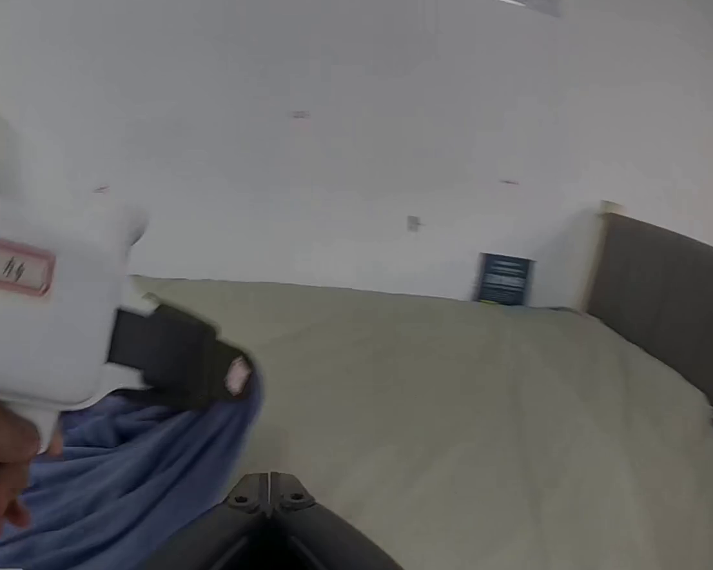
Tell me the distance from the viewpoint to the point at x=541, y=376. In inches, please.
About 23.7in
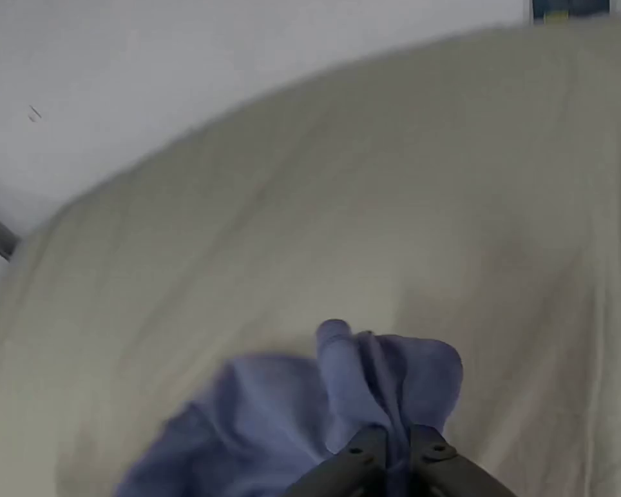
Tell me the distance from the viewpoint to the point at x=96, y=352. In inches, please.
About 18.1in
